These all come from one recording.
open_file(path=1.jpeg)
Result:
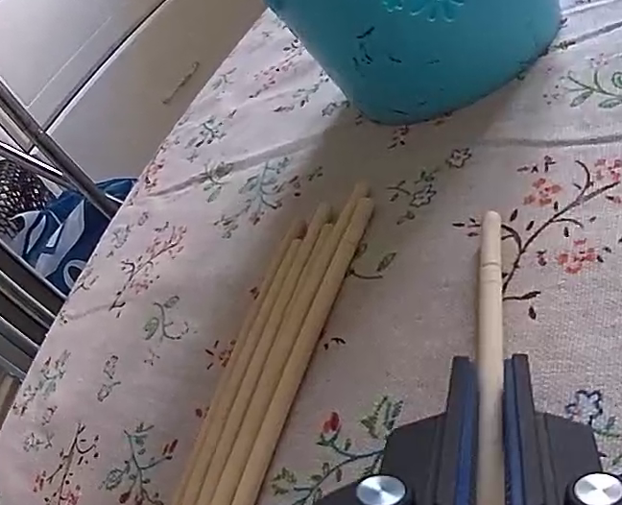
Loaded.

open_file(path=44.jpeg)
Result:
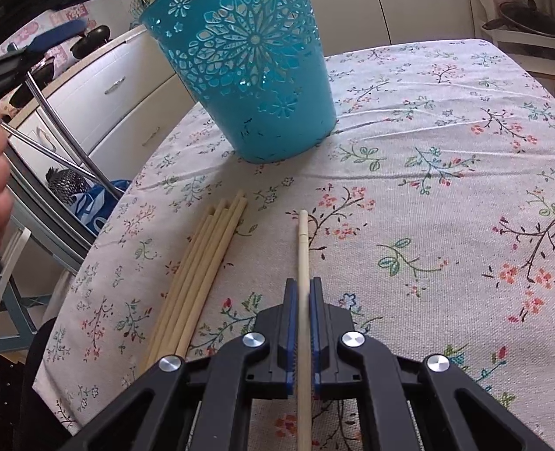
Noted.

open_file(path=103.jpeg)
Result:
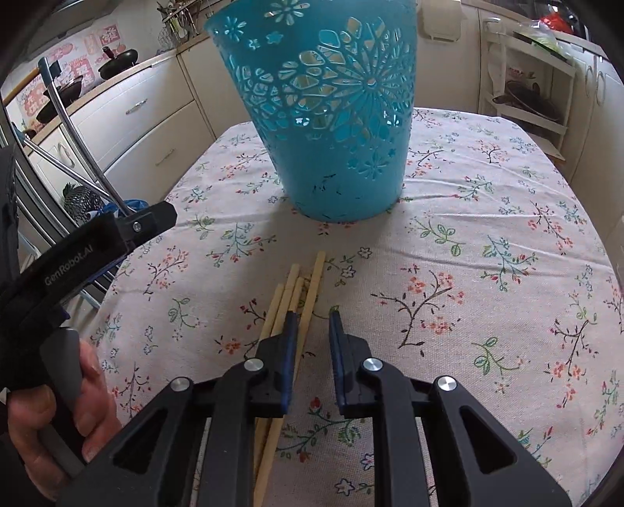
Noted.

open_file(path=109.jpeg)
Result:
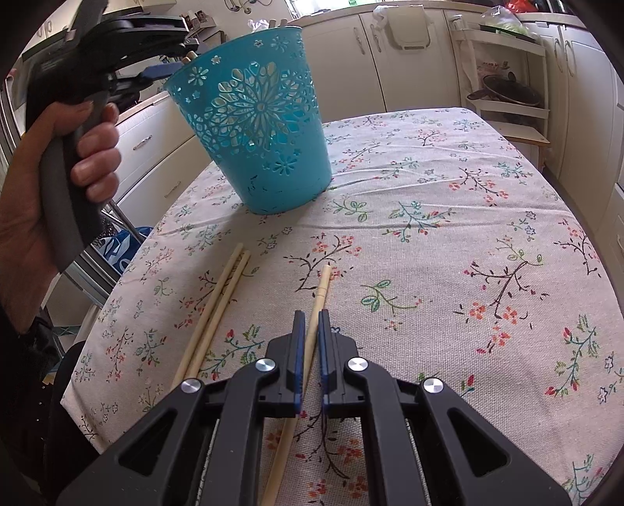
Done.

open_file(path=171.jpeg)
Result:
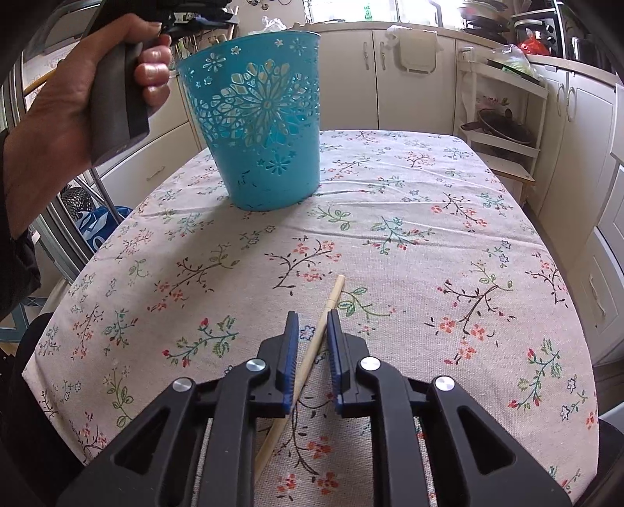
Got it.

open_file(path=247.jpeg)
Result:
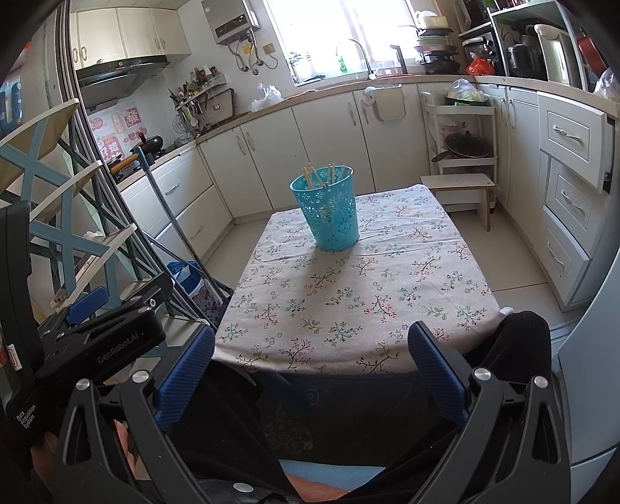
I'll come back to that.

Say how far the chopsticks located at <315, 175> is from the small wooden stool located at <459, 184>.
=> 0.819 metres.
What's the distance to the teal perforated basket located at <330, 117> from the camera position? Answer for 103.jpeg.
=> 0.107 metres.
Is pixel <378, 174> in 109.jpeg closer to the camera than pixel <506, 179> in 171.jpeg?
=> Yes.
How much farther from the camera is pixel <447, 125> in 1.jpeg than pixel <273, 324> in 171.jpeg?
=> 0.075 metres.
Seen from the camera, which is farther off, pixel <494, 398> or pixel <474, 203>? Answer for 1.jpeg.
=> Pixel <474, 203>.
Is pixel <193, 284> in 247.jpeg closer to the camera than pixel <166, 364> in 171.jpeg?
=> No.
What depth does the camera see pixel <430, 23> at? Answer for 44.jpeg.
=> 0.700 metres.
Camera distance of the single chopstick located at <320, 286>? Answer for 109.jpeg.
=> 0.148 metres.
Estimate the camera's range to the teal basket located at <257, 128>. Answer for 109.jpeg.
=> 0.159 metres.
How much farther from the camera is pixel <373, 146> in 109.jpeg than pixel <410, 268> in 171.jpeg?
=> 0.113 metres.
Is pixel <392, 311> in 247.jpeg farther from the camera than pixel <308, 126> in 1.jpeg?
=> Yes.
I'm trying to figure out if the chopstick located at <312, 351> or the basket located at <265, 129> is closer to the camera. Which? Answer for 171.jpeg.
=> The chopstick.
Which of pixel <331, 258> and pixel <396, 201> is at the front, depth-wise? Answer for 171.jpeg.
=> Pixel <331, 258>.
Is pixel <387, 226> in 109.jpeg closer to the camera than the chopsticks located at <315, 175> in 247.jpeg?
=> Yes.
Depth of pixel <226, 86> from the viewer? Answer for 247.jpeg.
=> 1.552 metres.
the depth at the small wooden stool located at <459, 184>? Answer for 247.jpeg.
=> 0.936 metres.
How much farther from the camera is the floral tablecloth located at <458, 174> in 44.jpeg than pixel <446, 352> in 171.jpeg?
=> 0.030 metres.
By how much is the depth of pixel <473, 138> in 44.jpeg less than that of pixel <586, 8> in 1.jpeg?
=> 0.061 metres.
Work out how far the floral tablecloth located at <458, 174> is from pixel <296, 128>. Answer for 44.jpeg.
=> 0.122 metres.
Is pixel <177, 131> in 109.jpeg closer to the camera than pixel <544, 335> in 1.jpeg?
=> No.
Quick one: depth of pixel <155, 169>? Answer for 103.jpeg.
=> 0.956 metres.
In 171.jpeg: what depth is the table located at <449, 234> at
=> 0.169 metres.
